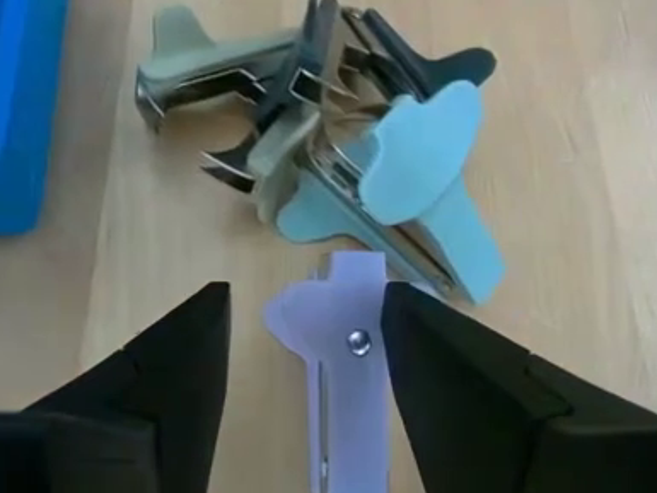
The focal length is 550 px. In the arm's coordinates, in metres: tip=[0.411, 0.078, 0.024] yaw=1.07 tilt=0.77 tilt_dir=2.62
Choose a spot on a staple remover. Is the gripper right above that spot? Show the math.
Staple remover: pixel (338, 393)
Going straight down, the gripper lands at: (305, 306)
Offset right in the picture ≈ 0.006 m
Offset up in the picture ≈ -0.017 m
Picture right, in the arm's axes = (cos(yaw), sin(yaw)) = (cos(1.07), sin(1.07)) = (0.480, 0.877)
Picture up, in the arm's axes = (-sin(yaw), cos(yaw)) = (-0.877, 0.480)
Move = offset right × picture right + offset up × picture up = 0.006 × (0.480, 0.877) + (-0.017) × (-0.877, 0.480) = (0.018, -0.003) m
Target = tip + move = (0.411, 0.078) + (0.018, -0.003) = (0.429, 0.075) m
Length of the move = √(0.018² + (-0.003)²) = 0.018 m
Lined up (within 0.02 m)? 0.018 < 0.02, so yes
